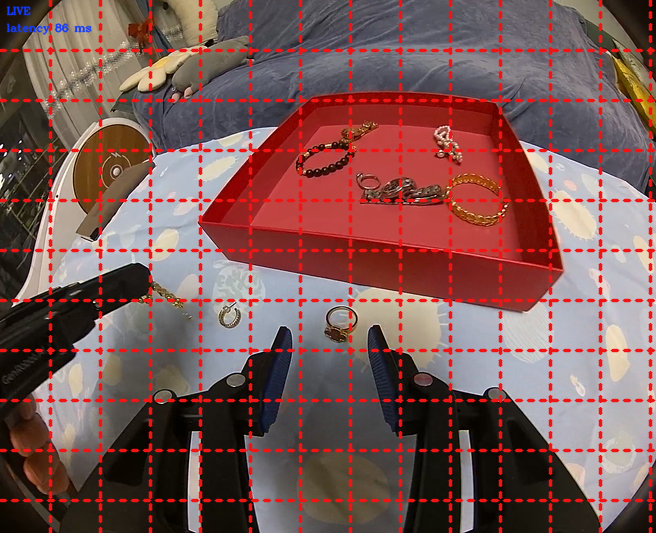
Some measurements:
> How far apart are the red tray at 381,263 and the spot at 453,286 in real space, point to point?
45mm
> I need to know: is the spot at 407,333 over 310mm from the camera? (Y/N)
N
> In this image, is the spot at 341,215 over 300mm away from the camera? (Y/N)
N
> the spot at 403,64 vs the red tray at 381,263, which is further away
The spot at 403,64
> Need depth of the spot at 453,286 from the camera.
134mm
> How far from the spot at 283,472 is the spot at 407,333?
115mm
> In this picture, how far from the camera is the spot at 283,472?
109mm
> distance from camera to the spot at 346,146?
264mm
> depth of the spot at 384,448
109mm
